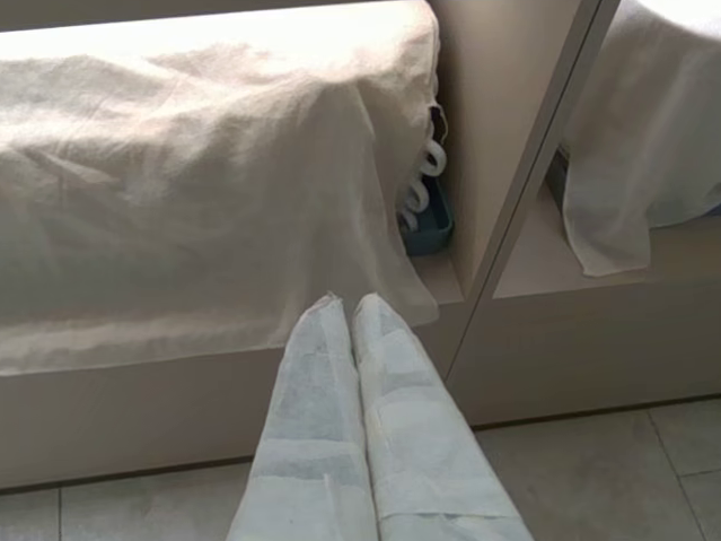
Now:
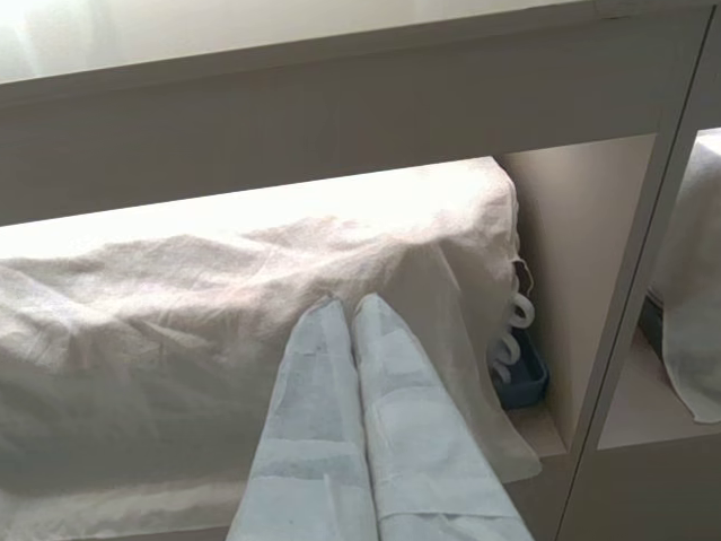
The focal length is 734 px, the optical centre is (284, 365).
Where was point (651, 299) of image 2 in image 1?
[560, 153]
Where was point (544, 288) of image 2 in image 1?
[457, 135]
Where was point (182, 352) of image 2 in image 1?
[83, 188]
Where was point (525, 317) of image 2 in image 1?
[436, 165]
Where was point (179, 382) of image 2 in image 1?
[81, 219]
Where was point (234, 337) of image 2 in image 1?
[138, 173]
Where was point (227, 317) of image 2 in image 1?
[131, 152]
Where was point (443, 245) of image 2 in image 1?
[361, 86]
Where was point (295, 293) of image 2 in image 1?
[204, 128]
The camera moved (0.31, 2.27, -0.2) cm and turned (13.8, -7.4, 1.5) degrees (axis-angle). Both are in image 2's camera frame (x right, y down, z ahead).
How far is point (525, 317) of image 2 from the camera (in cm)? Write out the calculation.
In image 1: (436, 165)
Lens distortion: small
Without the rotation = (436, 165) rotated by (-13.8, 7.4, -1.5) degrees = (528, 338)
Disparity in y = 338 - 317 = 21 px
Pixels from centre = 338 - 365 = -27 px
Depth = (focal length * move down - pixels from centre * move ahead) / disparity = (734 * 2.27 - (-27) * (-0.2)) / 21 = (1666.18 - 5.4) / 21 = 1660.78 / 21 = 79.1 cm
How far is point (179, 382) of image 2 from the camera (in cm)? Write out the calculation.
In image 1: (81, 219)
Lens distortion: small
Without the rotation = (81, 219) rotated by (-13.8, 7.4, -1.5) degrees = (182, 403)
Disparity in y = 403 - 382 = 21 px
Pixels from centre = 403 - 365 = 38 px
Depth = (focal length * move down - pixels from centre * move ahead) / disparity = (734 * 2.27 - 38 * (-0.2)) / 21 = (1666.18 - (-7.6)) / 21 = 1673.78 / 21 = 79.7 cm
